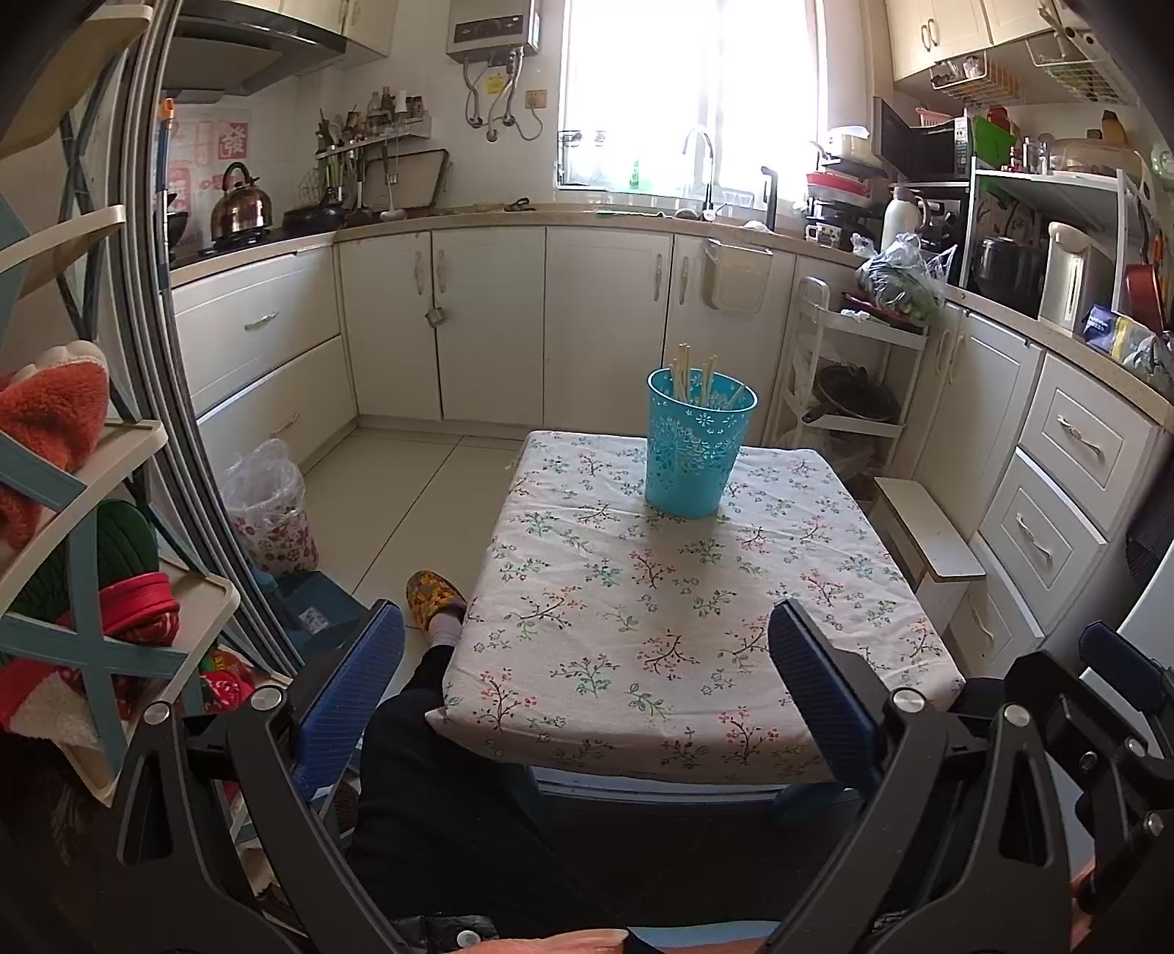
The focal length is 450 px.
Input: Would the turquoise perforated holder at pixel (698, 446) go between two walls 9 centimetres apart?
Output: No.
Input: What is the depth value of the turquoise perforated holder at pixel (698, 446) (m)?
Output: That's 0.490 metres.
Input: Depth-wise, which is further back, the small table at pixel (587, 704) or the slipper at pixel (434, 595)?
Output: The slipper is deeper.
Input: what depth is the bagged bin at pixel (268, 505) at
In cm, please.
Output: Roughly 80.1 centimetres from the viewpoint.
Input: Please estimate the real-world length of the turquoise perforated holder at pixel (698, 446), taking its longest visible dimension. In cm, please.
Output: It's about 20.7 centimetres long.
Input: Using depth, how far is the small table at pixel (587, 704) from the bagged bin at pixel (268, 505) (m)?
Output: Somewhere around 0.837 metres.
